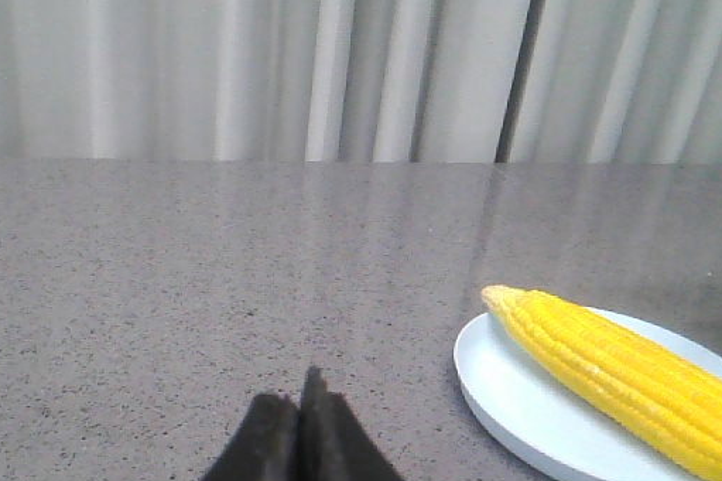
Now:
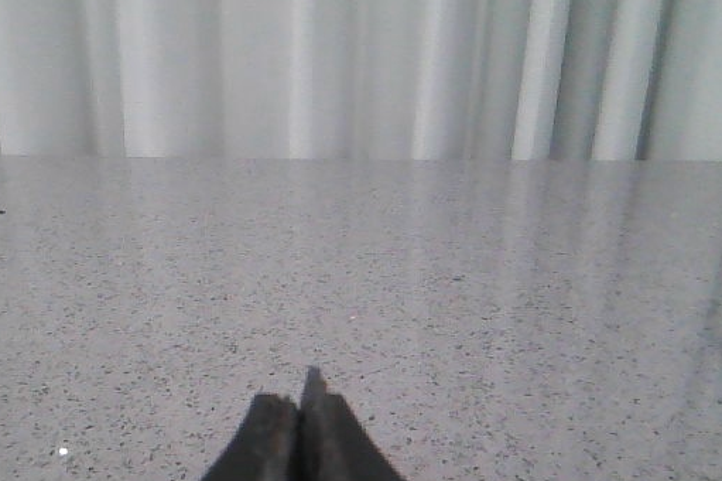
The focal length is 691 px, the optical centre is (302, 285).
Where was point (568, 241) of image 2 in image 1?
[345, 262]
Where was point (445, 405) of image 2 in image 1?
hidden
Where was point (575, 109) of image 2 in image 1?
[359, 114]
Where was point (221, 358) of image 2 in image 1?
[34, 424]
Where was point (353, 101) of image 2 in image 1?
[156, 102]
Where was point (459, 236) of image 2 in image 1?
[255, 260]
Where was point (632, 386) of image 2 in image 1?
[378, 420]
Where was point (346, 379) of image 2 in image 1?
[151, 437]
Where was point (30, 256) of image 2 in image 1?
out of view
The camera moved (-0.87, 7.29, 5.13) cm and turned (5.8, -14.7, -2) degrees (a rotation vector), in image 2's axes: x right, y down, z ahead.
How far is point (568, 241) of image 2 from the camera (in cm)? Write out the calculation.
In image 1: (345, 262)
Lens distortion: small
Without the rotation = (345, 262) rotated by (-5.8, 14.7, 2) degrees = (530, 338)
Parallax in y = 338 - 241 = 97 px
Pixels from centre = 338 - 285 = 53 px
Depth = (focal length * move down - pixels from centre * move ahead) / parallax = (691 * 7.29 - 53 * 5.13) / 97 = (5037.39 - 271.89) / 97 = 4765.5 / 97 = 49.1 cm
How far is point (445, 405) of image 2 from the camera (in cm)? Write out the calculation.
In image 1: hidden, so can't triangulate
Depth by eye ≈ 29.0 cm
